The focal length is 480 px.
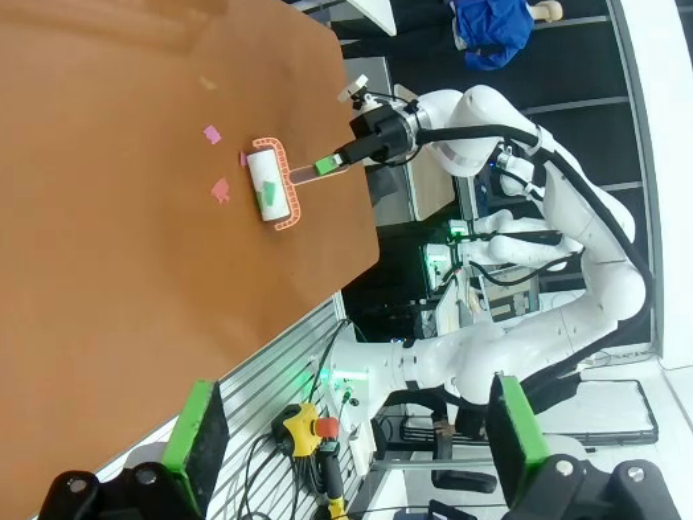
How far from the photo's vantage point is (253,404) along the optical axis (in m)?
0.745

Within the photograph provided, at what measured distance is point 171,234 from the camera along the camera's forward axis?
0.498 metres

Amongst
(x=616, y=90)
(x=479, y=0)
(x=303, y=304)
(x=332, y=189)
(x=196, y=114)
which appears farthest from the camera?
(x=616, y=90)

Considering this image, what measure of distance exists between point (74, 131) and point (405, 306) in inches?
64.11

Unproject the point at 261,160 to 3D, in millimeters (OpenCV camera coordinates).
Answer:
(-119, -138, 652)

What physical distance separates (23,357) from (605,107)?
10.373 ft

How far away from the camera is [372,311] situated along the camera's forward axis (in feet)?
6.556

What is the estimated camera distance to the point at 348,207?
100.5 cm

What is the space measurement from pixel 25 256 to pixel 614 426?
2974mm

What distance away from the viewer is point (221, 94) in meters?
0.618

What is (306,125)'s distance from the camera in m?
0.863

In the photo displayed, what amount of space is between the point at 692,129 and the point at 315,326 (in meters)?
2.824

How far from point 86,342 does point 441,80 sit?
276.4 centimetres

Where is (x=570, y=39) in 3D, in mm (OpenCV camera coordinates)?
(1407, -1388, 2567)

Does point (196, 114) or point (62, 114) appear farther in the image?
point (196, 114)

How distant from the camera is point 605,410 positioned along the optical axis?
2579 mm

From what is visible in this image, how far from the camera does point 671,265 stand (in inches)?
103.54

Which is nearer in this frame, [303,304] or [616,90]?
[303,304]

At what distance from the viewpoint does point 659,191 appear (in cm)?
255.2

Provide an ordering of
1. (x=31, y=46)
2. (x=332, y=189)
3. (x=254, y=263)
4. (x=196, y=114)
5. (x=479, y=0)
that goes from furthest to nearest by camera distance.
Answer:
(x=479, y=0)
(x=332, y=189)
(x=254, y=263)
(x=196, y=114)
(x=31, y=46)

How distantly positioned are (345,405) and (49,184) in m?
0.750

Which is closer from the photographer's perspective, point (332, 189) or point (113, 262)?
point (113, 262)

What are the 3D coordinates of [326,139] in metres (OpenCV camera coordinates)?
(-0.041, -0.241, 0.942)
